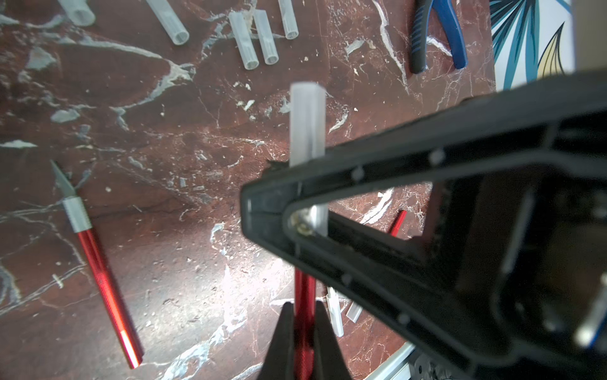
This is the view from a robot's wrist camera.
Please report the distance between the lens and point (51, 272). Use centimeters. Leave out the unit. 13.0
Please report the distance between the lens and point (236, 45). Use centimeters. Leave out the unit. 18.1
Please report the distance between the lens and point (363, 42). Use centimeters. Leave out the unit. 24.9
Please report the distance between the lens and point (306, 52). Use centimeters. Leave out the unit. 21.3
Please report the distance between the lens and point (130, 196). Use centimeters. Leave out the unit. 14.8
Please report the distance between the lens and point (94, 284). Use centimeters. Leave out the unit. 13.9
